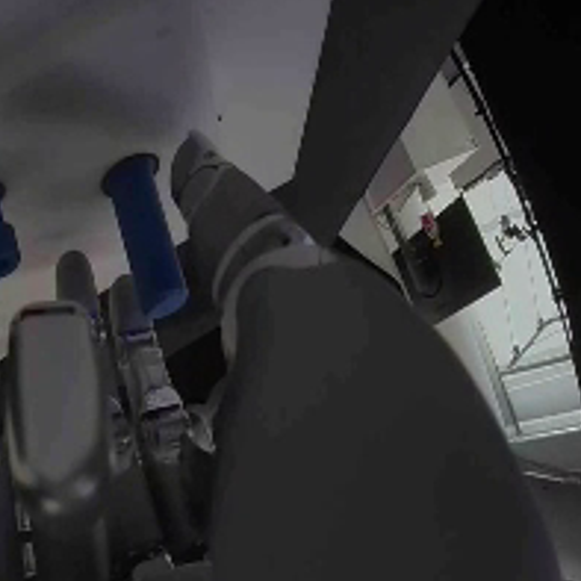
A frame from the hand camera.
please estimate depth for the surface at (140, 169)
13 centimeters.

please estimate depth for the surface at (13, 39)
7 centimeters.

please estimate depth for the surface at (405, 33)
17 centimeters.

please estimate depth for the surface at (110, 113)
10 centimeters.

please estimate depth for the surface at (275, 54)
13 centimeters.

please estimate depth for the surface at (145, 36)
9 centimeters.

